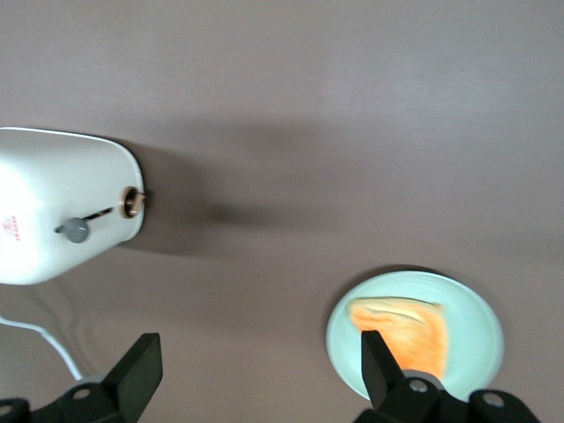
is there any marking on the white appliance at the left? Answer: yes, there's a small patch of red or pink marking near the left edge of the photo.
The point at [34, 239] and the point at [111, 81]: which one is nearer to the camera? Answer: point at [34, 239]
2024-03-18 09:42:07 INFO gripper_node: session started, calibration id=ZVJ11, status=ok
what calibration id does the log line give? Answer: the calibration id is ZVJ11.
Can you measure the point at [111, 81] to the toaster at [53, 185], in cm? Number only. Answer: 17.5
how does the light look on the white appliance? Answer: there's a bright, washed-out glare on its left side.
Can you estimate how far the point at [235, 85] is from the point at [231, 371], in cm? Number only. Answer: 39.8
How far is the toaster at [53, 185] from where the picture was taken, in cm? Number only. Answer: 30.7
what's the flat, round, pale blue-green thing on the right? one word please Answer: plate
